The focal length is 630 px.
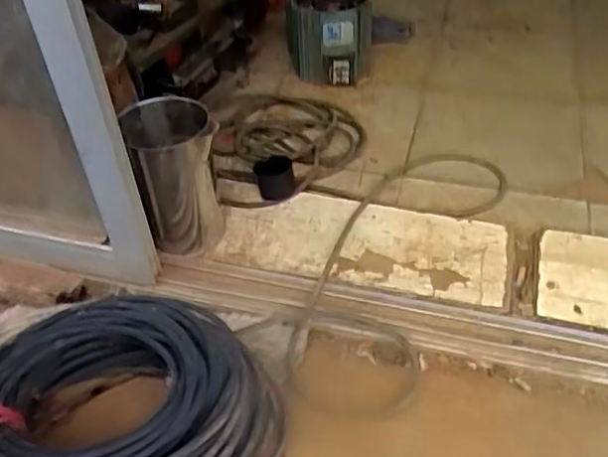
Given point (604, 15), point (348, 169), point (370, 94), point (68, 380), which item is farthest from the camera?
point (604, 15)

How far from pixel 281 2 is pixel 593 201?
2.271ft

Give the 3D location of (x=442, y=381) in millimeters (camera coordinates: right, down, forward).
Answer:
(171, 189, 778)

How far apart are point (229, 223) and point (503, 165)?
0.474m

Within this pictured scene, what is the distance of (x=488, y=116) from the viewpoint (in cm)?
120.9

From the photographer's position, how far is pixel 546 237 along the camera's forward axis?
940 millimetres

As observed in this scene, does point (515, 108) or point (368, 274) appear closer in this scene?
point (368, 274)

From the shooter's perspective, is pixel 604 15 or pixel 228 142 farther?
pixel 604 15

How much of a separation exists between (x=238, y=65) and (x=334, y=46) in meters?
0.212

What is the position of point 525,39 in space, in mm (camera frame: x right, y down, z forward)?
(456, -391, 1302)

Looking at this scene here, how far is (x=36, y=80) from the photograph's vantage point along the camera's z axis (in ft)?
2.458

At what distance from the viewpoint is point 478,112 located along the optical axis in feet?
3.987

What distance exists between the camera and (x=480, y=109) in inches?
47.91

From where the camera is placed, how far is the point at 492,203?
1.016 meters

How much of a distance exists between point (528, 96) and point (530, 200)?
12.86 inches

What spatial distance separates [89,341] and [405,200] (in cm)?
56.7

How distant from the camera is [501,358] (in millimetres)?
796

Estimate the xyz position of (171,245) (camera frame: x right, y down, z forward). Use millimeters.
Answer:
(-201, 26, 955)

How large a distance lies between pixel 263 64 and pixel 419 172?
42.4cm

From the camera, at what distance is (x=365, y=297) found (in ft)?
2.850

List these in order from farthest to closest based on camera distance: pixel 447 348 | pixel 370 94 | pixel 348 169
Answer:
pixel 370 94 → pixel 348 169 → pixel 447 348

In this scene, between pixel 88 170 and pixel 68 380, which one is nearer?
pixel 68 380

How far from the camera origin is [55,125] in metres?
0.785
